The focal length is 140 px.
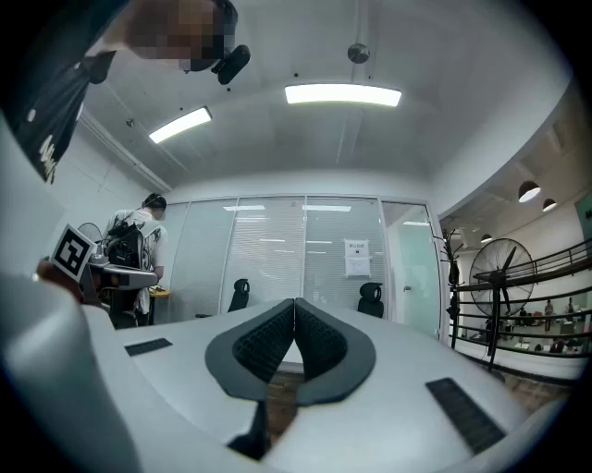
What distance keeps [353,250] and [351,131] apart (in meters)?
2.00

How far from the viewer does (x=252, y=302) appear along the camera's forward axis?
1.65 m

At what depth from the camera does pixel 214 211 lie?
2.18 meters

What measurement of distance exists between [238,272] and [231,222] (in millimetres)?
778

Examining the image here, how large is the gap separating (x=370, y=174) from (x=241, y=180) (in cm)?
218.7

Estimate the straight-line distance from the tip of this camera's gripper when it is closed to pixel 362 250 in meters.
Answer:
1.80

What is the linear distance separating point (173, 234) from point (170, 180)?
1656 millimetres

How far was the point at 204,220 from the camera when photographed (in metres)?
2.15

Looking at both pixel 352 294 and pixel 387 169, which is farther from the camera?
pixel 387 169

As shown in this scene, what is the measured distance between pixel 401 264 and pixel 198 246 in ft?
9.96

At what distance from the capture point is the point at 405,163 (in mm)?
2046

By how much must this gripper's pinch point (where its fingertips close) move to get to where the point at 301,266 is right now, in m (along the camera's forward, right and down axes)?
(1.623, 0.065, 0.358)

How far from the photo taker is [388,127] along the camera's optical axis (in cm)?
180.0

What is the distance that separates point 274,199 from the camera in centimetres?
210.2

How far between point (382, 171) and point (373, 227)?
108.5 cm

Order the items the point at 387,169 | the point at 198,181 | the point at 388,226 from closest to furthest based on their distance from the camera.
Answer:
1. the point at 388,226
2. the point at 387,169
3. the point at 198,181

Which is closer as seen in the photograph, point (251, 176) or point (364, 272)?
point (364, 272)

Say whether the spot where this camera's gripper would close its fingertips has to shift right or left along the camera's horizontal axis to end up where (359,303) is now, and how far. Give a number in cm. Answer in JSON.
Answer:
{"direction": "right", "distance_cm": 67.9}

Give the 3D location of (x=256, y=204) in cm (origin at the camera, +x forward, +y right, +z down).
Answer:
(210.8, -61.4, -45.1)

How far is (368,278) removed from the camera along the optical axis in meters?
1.58

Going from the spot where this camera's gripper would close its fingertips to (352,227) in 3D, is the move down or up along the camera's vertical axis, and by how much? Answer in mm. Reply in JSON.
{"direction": "up", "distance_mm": 134}

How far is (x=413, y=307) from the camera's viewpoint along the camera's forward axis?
1.43 meters

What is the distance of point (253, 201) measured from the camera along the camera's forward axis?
2.13m

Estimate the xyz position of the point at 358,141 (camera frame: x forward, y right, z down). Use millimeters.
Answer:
(2129, 1105, -1642)

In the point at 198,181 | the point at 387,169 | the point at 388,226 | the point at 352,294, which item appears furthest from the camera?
the point at 198,181

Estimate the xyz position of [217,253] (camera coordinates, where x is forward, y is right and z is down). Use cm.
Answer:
(191.8, -116.4, 29.5)
